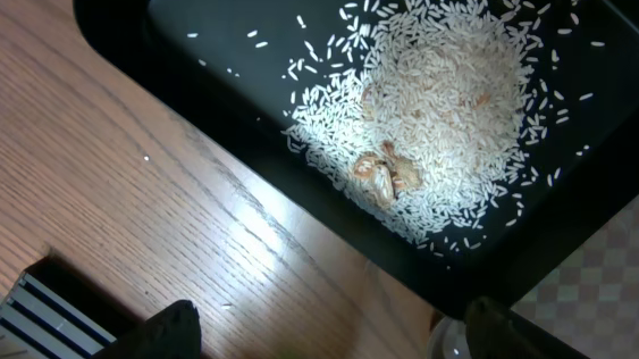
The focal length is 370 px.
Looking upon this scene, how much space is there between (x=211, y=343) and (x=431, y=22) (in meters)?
0.26

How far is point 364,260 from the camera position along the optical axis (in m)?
0.24

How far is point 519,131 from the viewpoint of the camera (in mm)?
206

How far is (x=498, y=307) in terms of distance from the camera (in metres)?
0.08

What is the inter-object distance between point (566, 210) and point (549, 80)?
73 mm

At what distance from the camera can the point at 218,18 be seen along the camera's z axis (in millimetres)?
210

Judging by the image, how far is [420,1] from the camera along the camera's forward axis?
19.5 cm

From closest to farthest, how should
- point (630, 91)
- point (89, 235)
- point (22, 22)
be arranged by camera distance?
point (630, 91), point (22, 22), point (89, 235)

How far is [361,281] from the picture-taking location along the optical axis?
0.25 meters

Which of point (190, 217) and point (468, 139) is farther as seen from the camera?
point (190, 217)

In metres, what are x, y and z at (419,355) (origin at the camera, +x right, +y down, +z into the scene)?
(0.071, 0.126, 0.258)

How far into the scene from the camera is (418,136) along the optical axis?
0.694 feet

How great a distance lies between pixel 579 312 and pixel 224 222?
0.791ft

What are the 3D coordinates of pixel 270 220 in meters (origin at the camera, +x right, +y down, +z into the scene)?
(-0.032, 0.027, 0.243)

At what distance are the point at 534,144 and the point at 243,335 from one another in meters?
0.23

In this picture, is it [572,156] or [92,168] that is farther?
[92,168]

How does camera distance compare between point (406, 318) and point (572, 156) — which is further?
point (406, 318)

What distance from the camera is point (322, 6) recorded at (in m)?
0.20

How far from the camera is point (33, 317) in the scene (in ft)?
0.87

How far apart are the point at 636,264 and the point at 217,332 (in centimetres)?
28.4

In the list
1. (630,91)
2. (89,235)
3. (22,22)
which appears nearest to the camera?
(630,91)

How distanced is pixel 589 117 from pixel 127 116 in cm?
27.3

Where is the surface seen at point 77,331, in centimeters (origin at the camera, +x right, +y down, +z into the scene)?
(-17.4, 10.9, 26.5)
